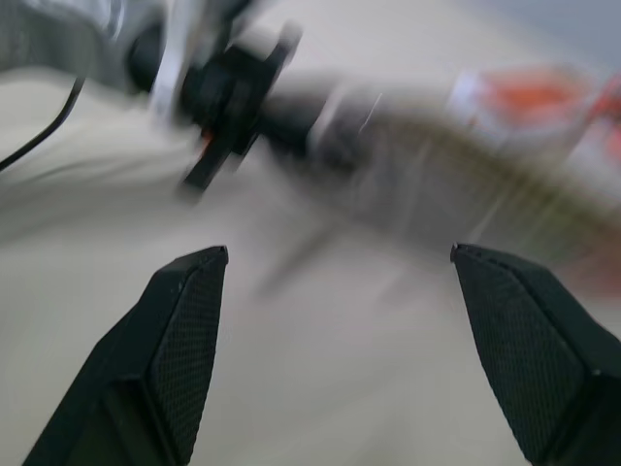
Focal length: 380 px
Question: Now determine: the spot at (168, 116) or the spot at (214, 305), which is farther from the camera?
Answer: The spot at (168, 116)

Question: Looking at this photo, what's the depth of the spot at (174, 316), in cm? A rough figure will do.
Answer: 6cm

Question: Say the depth of the spot at (507, 384). (in cm) A rough figure will do.
Answer: 7cm

Question: Say how far the spot at (168, 116) is from the spot at (214, 305). (in cm) A rough figure will do.
Answer: 18cm

Question: Based on this photo, what's the distance between the spot at (104, 175) and the spot at (471, 319), in cm? A rough figure will do.
Answer: 29cm

